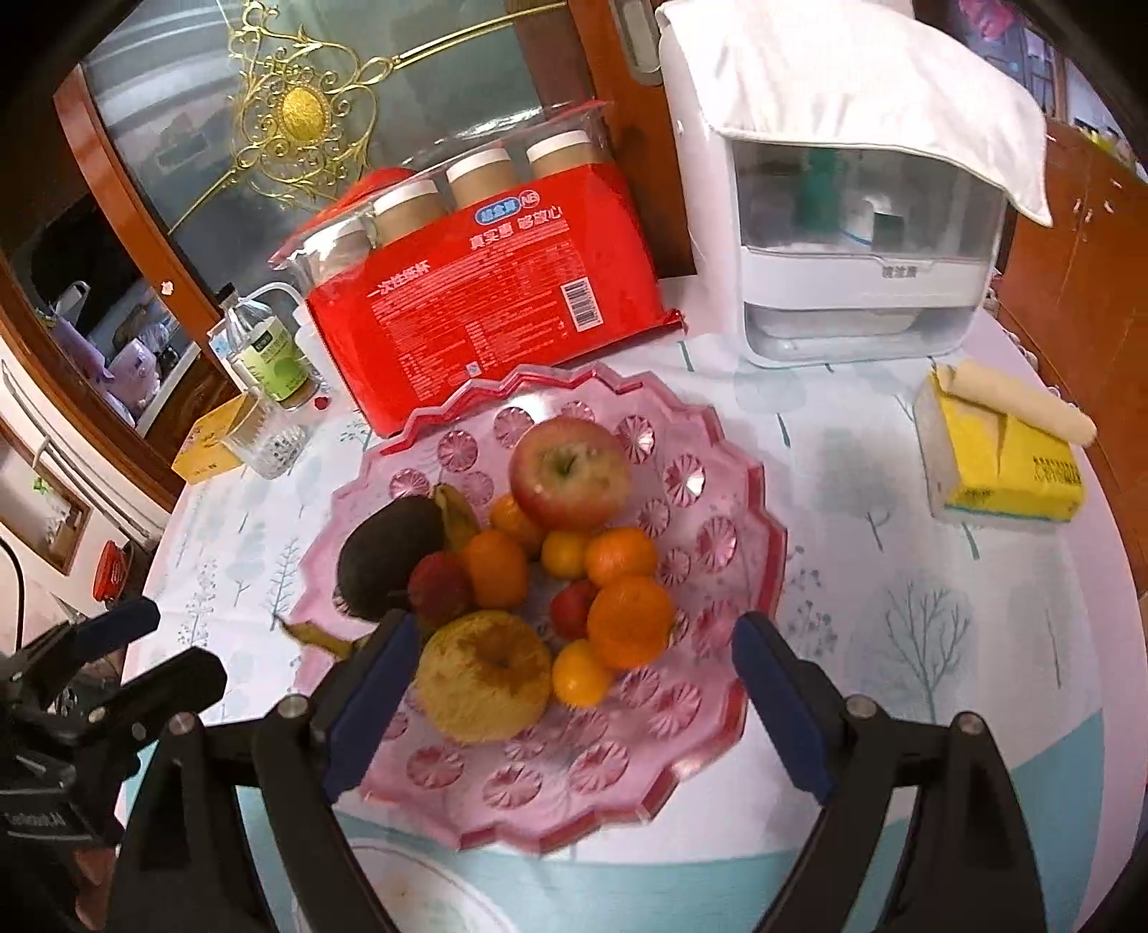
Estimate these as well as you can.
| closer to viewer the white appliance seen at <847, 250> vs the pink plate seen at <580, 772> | the pink plate |
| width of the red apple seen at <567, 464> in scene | 0.06 metres |
